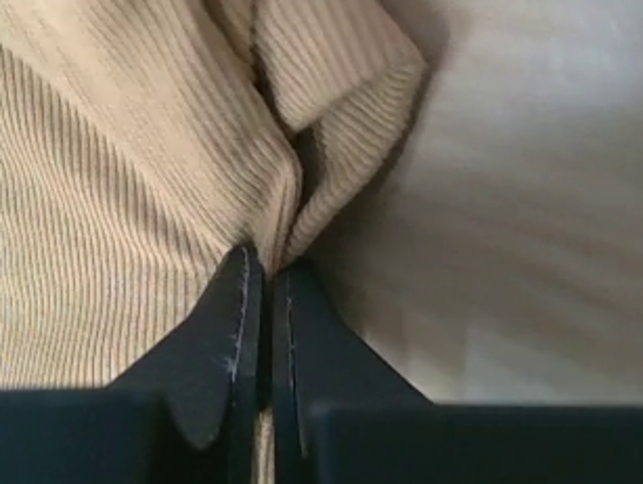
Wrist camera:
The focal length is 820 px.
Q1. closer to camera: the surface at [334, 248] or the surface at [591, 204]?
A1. Checking the surface at [334, 248] against the surface at [591, 204], the one with less depth is the surface at [591, 204].

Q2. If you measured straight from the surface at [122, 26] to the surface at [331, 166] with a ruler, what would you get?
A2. Measured point to point, the surface at [122, 26] and the surface at [331, 166] are 3.8 cm apart.

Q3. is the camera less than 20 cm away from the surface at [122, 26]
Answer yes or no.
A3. yes

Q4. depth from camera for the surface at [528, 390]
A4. The camera depth at the surface at [528, 390] is 12.7 cm.

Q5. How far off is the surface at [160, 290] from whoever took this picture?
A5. Relative to the camera, the surface at [160, 290] sits at a depth of 14.9 cm.

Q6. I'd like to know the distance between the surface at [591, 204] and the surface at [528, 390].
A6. The distance of the surface at [591, 204] from the surface at [528, 390] is about 3.4 cm.

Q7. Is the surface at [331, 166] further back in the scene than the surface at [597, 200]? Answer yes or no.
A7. yes

